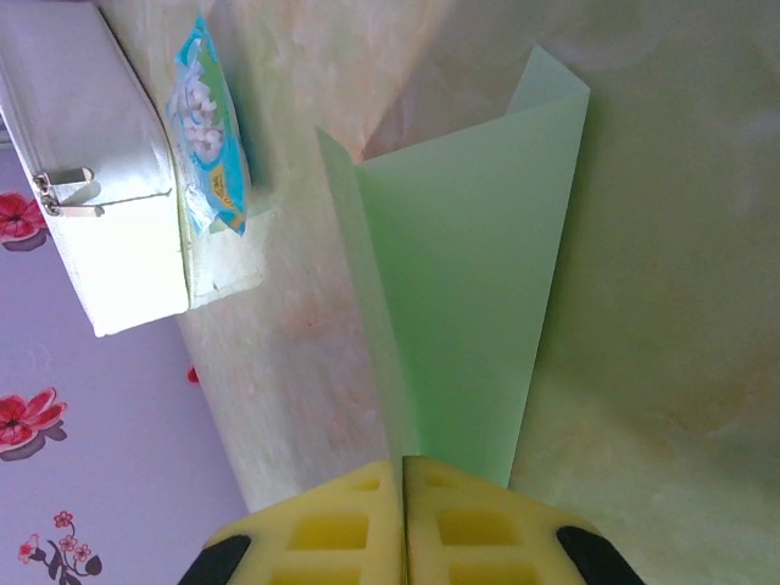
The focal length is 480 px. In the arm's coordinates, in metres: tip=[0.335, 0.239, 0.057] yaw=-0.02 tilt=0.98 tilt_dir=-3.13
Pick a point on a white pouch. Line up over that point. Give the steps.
White pouch: pixel (82, 121)
Going straight down, the gripper lands at: (551, 394)
Error right in the picture ≈ -0.367 m
Error up in the picture ≈ 0.041 m
Picture right, in the arm's axes = (cos(yaw), sin(yaw)) = (cos(-0.02), sin(-0.02)) = (1.000, -0.020)
Picture up, in the arm's axes = (-sin(yaw), cos(yaw)) = (0.020, 1.000)
Move = error right × picture right + error up × picture up = -0.367 × (1.000, -0.020) + 0.041 × (0.020, 1.000) = (-0.366, 0.048) m
New position = tip + move = (0.335, 0.239) + (-0.366, 0.048) = (-0.031, 0.287) m
Length of the move = √((-0.366)² + 0.048²) = 0.369 m
Lined up before the move (within 0.02 m)? 0.369 ≥ 0.02, so no
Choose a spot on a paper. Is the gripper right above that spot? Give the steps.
Paper: pixel (451, 219)
Going straight down, the gripper lands at: (551, 394)
Error right in the picture ≈ -0.025 m
Error up in the picture ≈ 0.040 m
Picture right, in the arm's axes = (cos(yaw), sin(yaw)) = (cos(-0.02), sin(-0.02)) = (1.000, -0.020)
Picture up, in the arm's axes = (-sin(yaw), cos(yaw)) = (0.020, 1.000)
Move = error right × picture right + error up × picture up = -0.025 × (1.000, -0.020) + 0.040 × (0.020, 1.000) = (-0.024, 0.041) m
New position = tip + move = (0.335, 0.239) + (-0.024, 0.041) = (0.311, 0.280) m
Length of the move = √((-0.024)² + 0.041²) = 0.048 m
Lined up (within 0.02 m)? 0.048 ≥ 0.02, so no
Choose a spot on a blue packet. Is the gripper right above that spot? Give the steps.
Blue packet: pixel (201, 112)
Going straight down, the gripper lands at: (551, 394)
Error right in the picture ≈ -0.187 m
Error up in the picture ≈ 0.054 m
Picture right, in the arm's axes = (cos(yaw), sin(yaw)) = (cos(-0.02), sin(-0.02)) = (1.000, -0.020)
Picture up, in the arm's axes = (-sin(yaw), cos(yaw)) = (0.020, 1.000)
Move = error right × picture right + error up × picture up = -0.187 × (1.000, -0.020) + 0.054 × (0.020, 1.000) = (-0.186, 0.058) m
New position = tip + move = (0.335, 0.239) + (-0.186, 0.058) = (0.149, 0.297) m
Length of the move = √((-0.186)² + 0.058²) = 0.195 m
Lined up (within 0.02 m)? 0.195 ≥ 0.02, so no
